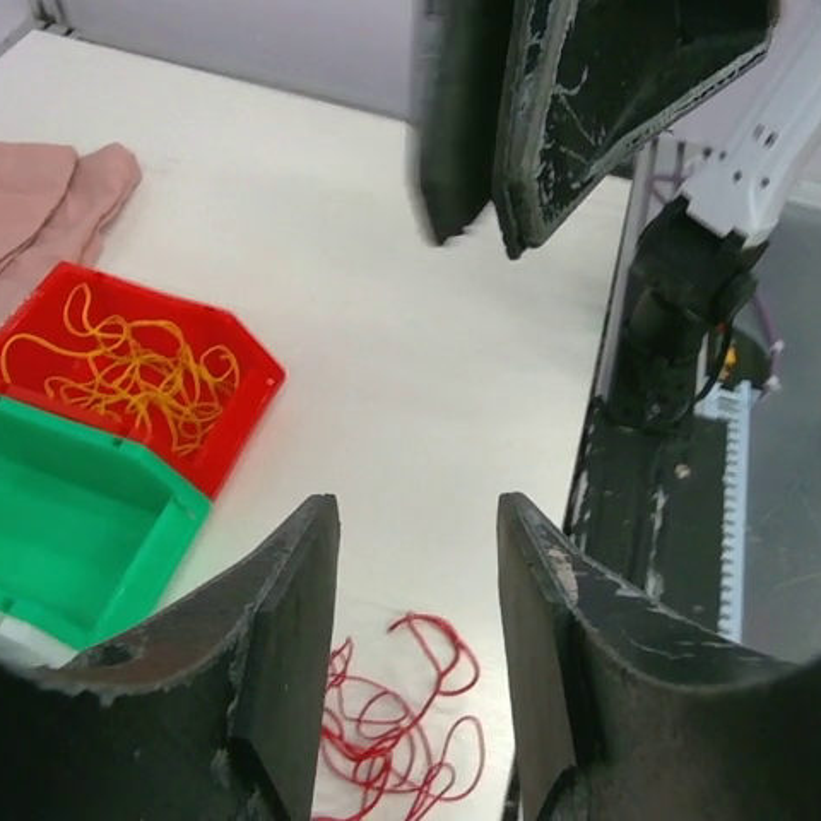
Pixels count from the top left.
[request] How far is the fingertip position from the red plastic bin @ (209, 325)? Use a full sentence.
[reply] The separation between the fingertips and the red plastic bin @ (209, 325) measures 0.43 m.
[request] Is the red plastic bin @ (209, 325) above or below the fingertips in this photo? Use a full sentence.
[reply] The red plastic bin @ (209, 325) appears above the fingertips in the photo.
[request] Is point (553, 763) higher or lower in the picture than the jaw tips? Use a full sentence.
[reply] Point (553, 763) is lower in the picture.
